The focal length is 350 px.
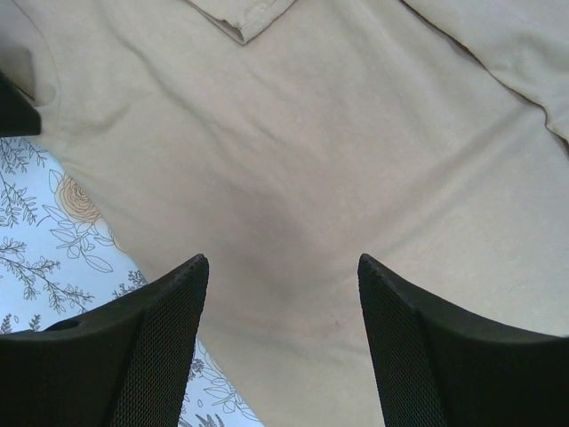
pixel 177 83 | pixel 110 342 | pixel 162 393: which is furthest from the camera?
pixel 177 83

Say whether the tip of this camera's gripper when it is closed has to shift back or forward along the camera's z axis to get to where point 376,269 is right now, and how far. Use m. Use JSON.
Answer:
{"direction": "back", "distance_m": 0.028}

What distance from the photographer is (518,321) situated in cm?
23.8

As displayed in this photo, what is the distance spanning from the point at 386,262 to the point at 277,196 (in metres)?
0.09

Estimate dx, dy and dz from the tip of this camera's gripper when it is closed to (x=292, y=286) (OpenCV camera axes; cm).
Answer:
(0.6, 2.7, 8.6)

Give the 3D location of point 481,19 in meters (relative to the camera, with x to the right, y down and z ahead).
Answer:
(0.129, -0.130, 0.226)

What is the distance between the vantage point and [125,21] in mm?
221

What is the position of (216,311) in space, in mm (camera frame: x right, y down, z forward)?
(-46, 64, 236)

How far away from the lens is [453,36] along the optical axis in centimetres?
22.6

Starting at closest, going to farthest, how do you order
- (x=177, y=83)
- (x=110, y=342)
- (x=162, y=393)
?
(x=110, y=342) → (x=162, y=393) → (x=177, y=83)

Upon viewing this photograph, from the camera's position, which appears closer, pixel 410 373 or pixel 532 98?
pixel 410 373

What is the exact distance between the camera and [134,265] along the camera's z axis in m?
0.24

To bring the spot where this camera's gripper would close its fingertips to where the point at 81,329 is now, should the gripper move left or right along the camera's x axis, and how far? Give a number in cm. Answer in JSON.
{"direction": "left", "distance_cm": 4.0}

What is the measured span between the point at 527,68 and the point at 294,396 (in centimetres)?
27.0

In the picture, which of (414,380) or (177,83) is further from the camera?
(177,83)

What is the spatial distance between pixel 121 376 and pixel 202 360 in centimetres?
18.1

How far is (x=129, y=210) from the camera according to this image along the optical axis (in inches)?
9.10

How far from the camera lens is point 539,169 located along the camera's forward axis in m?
0.23

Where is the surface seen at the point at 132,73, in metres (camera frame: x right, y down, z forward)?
(-0.098, -0.093, 0.224)

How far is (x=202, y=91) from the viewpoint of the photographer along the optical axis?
22.5 centimetres

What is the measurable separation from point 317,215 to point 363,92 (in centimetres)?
8.6

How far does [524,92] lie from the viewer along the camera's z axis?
22.9cm

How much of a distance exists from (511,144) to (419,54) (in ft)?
0.28

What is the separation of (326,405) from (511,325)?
0.14m

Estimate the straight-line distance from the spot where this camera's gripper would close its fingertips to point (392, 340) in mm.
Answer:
61

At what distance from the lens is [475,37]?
0.743 feet

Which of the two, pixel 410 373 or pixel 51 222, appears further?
pixel 51 222
